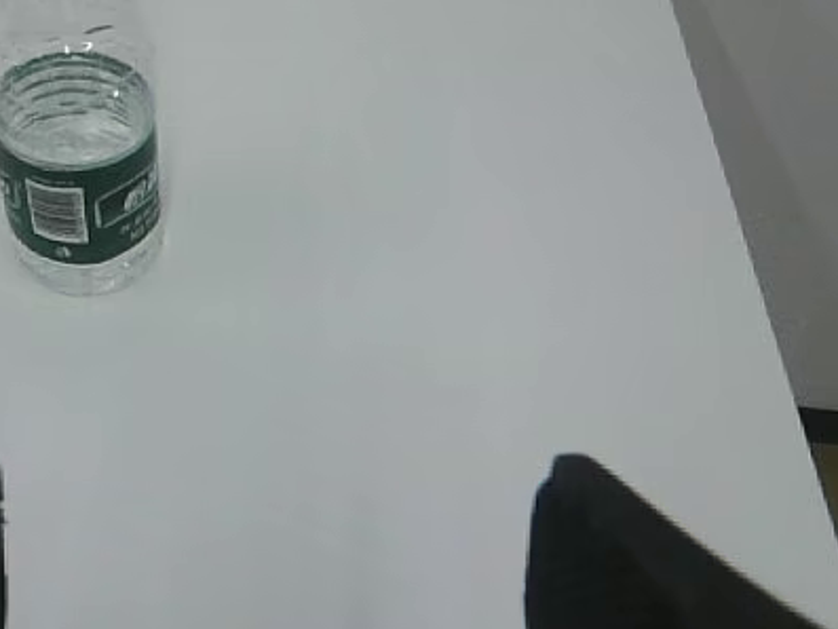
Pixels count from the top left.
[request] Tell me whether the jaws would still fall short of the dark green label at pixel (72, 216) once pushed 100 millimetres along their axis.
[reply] Yes
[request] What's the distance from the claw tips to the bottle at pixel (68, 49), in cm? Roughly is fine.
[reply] 24
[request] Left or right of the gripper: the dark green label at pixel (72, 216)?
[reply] left
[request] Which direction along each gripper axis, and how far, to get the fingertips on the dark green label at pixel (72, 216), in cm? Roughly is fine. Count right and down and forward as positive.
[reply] [-6, 6, 25]
